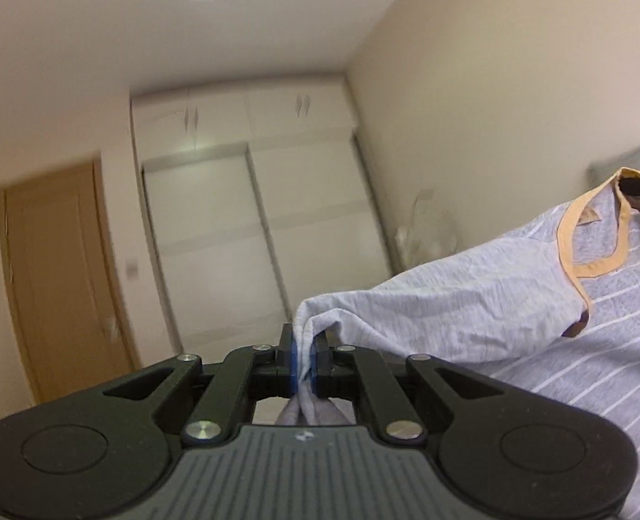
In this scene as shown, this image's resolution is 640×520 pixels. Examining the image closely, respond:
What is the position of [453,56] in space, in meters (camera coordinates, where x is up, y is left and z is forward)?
(1.216, -0.818, 1.677)

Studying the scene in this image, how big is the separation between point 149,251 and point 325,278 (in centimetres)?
129.3

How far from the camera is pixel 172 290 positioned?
220.4 centimetres

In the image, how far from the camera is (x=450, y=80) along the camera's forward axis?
1.768 metres

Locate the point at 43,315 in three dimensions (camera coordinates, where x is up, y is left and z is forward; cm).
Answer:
(-39.4, 188.5, 173.9)

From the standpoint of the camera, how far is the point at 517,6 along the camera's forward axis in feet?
3.750

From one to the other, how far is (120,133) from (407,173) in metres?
2.157

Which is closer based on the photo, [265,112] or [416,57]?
[416,57]

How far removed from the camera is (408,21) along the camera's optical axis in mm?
1894

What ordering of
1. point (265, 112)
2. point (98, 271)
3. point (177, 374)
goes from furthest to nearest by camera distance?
point (265, 112) → point (98, 271) → point (177, 374)

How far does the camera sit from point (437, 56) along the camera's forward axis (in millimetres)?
1788

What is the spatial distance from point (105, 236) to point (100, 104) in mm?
1062

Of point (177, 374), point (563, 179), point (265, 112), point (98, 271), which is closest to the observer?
point (177, 374)

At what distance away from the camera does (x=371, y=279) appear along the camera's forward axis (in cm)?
266.8

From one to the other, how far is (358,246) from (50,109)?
2.696 m

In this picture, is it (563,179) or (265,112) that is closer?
(563,179)

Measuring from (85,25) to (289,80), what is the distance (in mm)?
1799

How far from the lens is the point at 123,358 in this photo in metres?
1.918

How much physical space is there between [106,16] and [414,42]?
199.7 cm

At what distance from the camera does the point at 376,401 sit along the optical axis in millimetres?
72

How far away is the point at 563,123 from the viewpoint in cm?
118.0

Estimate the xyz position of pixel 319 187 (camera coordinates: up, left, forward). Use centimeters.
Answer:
(57.4, 0.2, 265.9)
